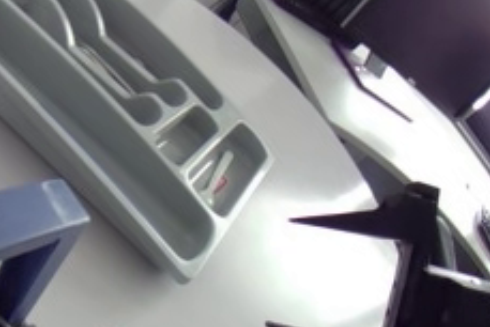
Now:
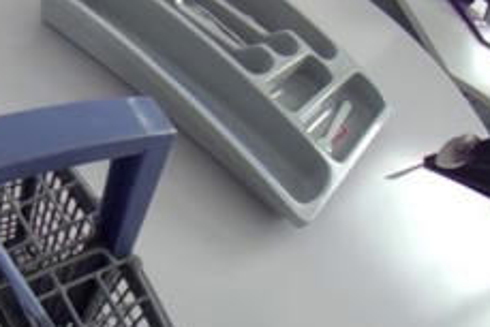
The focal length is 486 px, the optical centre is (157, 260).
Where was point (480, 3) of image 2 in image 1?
[362, 49]
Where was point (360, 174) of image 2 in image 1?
[239, 225]
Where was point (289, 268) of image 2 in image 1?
[172, 323]
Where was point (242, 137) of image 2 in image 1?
[126, 189]
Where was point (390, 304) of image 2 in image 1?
out of view
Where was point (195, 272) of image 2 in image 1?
out of view
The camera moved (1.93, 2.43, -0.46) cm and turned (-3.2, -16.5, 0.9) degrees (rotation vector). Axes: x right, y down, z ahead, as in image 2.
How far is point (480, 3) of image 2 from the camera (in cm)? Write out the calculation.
Match in image 1: (362, 49)
Lens distortion: too large to triangulate
Depth ~ 112.2 cm
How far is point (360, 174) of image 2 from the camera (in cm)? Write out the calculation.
Match in image 1: (239, 225)
Lens distortion: too large to triangulate
Depth ~ 49.6 cm
